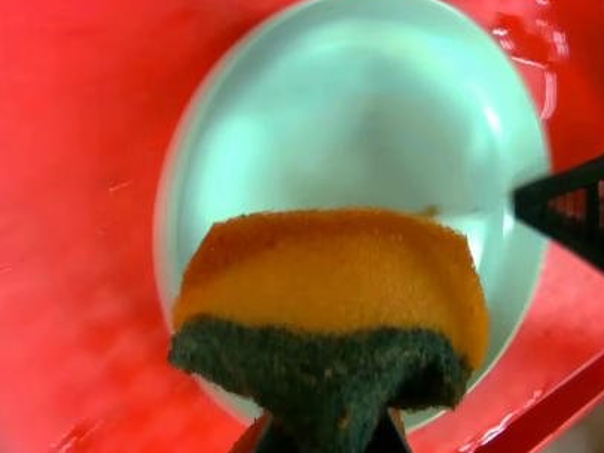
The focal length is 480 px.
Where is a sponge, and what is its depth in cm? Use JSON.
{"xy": [331, 315], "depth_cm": 6.8}
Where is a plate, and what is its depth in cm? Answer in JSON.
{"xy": [360, 108], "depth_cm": 20.1}
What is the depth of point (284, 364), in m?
0.067
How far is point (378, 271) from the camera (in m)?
0.072
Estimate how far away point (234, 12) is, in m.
0.171
